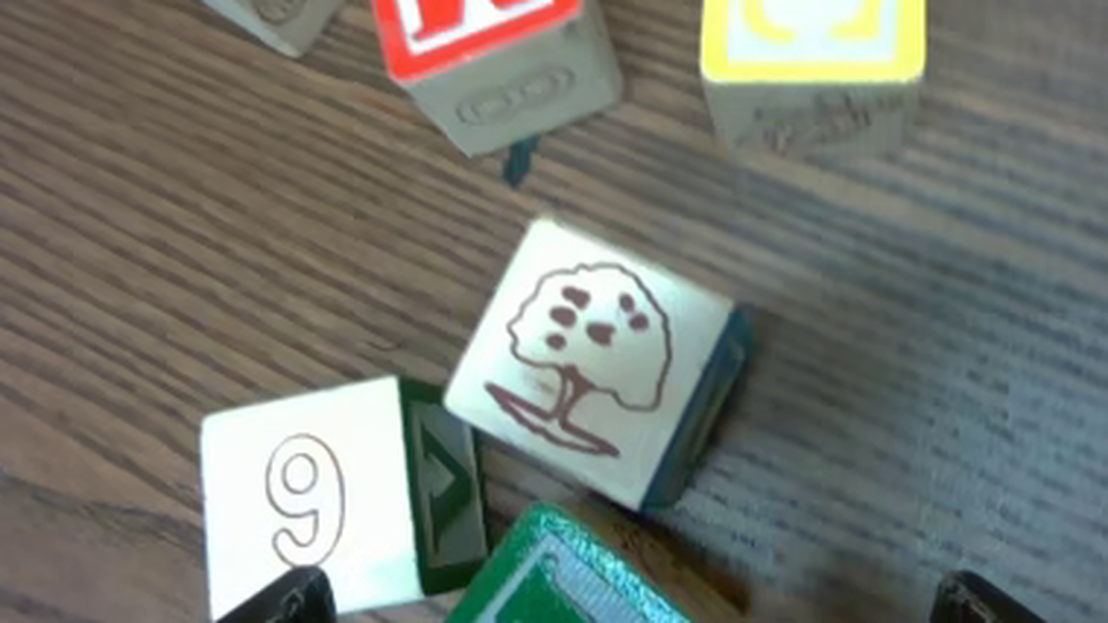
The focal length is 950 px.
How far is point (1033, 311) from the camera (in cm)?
14.3
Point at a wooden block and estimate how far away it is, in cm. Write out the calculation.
Location: (337, 469)
Endpoints: (205, 511), (481, 484)
Size in pixels = √((481 - 205)² + (511 - 484)²) = 277 px
Actual size ≈ 3.9 cm
Depth = focal length × actual size / size in pixels = 950 × 3.9 / 277 = 13.4 cm
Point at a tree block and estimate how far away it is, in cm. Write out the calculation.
Location: (612, 346)
Endpoints: (551, 466), (650, 263)
Size in pixels = √((650 - 551)² + (466 - 263)²) = 226 px
Actual size ≈ 2.9 cm
Depth = focal length × actual size / size in pixels = 950 × 2.9 / 226 = 12.2 cm
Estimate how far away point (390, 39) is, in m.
0.139
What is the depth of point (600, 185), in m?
0.161
